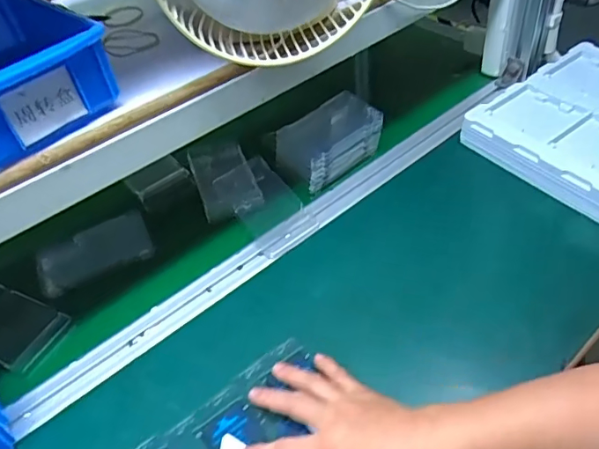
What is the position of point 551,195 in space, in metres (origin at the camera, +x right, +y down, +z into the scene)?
(0.297, -0.035, 0.593)

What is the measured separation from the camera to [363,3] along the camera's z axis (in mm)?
432

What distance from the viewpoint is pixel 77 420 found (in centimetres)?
48.9

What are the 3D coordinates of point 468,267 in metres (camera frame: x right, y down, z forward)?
(0.193, 0.049, 0.583)

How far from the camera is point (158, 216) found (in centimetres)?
66.5

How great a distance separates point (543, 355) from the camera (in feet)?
1.680

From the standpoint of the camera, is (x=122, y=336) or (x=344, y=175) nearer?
(x=122, y=336)

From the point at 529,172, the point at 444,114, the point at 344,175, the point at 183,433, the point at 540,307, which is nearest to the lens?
the point at 183,433

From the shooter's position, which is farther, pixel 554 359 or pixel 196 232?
pixel 196 232

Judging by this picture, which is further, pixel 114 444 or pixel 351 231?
pixel 351 231

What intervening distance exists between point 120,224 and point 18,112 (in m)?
0.258

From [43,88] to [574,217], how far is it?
0.546 m

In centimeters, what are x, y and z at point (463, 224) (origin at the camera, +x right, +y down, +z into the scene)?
(20.5, 0.0, 63.4)

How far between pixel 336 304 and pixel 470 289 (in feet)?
0.494

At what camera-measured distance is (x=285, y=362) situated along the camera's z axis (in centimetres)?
50.6

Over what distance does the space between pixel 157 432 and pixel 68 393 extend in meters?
0.112

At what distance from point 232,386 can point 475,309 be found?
10.32 inches

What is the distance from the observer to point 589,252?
21.95 inches

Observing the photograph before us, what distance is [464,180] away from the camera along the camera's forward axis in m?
0.665

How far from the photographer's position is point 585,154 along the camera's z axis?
597 mm

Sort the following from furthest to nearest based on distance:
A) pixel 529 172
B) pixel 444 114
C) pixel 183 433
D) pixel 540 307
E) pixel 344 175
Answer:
pixel 444 114, pixel 344 175, pixel 529 172, pixel 540 307, pixel 183 433

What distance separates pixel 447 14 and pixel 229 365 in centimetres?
48.1

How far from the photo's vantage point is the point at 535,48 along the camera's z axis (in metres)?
0.748
